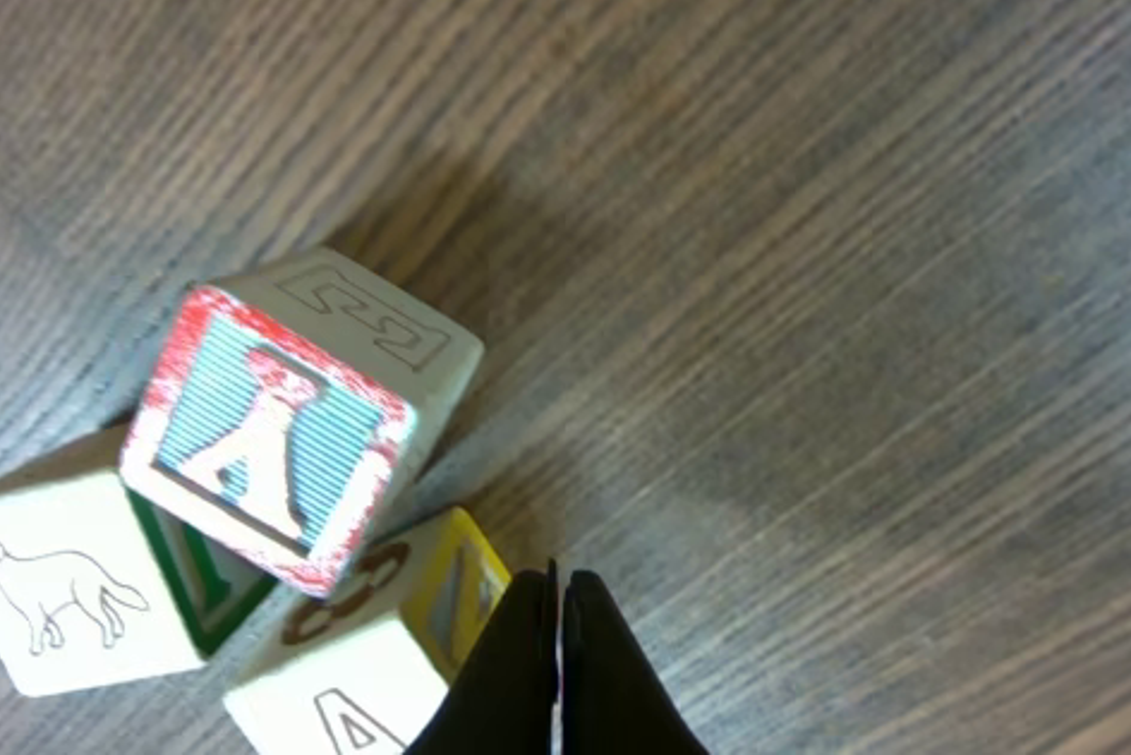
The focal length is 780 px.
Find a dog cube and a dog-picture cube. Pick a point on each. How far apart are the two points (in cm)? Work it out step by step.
Dog cube: at (111, 598), depth ~ 10.0 cm
Dog-picture cube: at (312, 370), depth ~ 8.7 cm
Difference across the image ~ 4.3 cm
Depth difference = 10.0 - 8.7 = 1.3 cm
Total distance = sqrt(difference across the image**2 + depth difference**2) = sqrt(4.3**2 + 1.3**2) = 4.5 cm
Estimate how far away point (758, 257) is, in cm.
10.6
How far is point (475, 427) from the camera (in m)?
0.12
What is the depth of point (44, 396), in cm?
12.9
